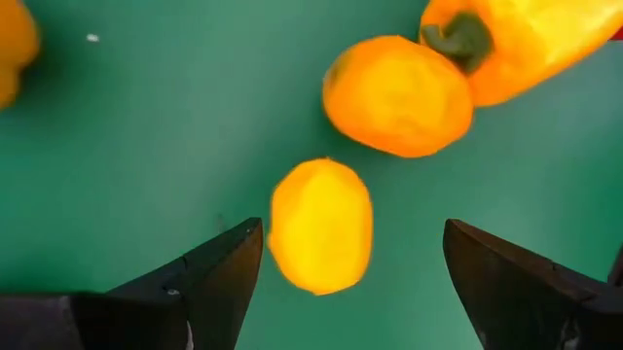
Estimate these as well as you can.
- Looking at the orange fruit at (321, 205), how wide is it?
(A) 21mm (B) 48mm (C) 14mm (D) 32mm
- (B)
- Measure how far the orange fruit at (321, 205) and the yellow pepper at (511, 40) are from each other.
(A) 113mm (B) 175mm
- (A)
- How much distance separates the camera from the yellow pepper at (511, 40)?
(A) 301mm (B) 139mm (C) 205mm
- (B)
